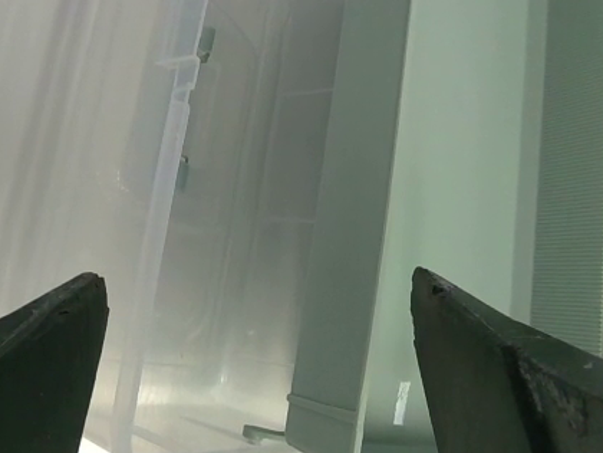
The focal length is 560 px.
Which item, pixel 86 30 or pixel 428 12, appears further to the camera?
pixel 86 30

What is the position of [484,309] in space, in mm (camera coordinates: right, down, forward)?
(37, 17, 117)

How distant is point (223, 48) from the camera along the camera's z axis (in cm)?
45.9

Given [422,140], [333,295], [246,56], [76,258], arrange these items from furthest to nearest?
[246,56], [76,258], [422,140], [333,295]

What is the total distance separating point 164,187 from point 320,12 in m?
0.357

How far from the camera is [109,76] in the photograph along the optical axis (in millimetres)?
404

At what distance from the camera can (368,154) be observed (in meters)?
0.228

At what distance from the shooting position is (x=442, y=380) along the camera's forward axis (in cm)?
12.5

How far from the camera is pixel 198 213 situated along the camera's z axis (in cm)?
44.0

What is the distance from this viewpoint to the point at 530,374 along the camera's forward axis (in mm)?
86

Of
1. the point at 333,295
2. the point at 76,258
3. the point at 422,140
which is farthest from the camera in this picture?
the point at 76,258

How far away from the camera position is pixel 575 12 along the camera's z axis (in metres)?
0.353

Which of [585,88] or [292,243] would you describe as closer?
[585,88]

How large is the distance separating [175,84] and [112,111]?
0.181 metres

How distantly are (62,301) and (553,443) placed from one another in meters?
0.093

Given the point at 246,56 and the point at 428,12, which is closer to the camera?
the point at 428,12

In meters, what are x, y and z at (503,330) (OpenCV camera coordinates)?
(0.036, 0.019, 0.105)

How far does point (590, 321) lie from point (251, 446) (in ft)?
0.628

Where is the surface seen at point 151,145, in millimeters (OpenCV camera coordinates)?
(-115, -62, 421)

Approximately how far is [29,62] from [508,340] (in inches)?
14.71

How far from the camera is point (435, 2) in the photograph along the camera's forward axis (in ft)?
0.977

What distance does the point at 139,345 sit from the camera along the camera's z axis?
0.723 ft

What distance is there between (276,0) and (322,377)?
0.387m
